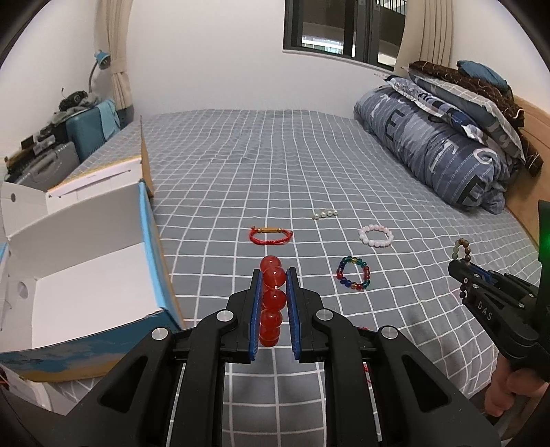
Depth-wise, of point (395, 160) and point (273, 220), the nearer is point (273, 220).
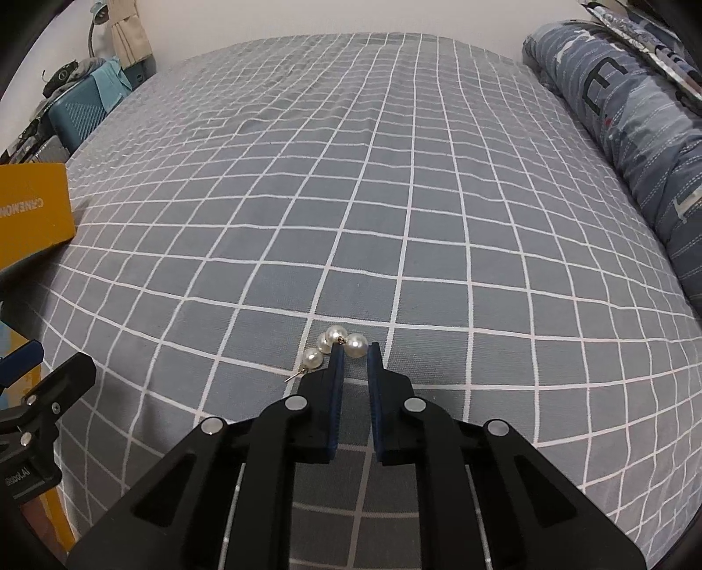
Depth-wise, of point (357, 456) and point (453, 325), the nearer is point (357, 456).
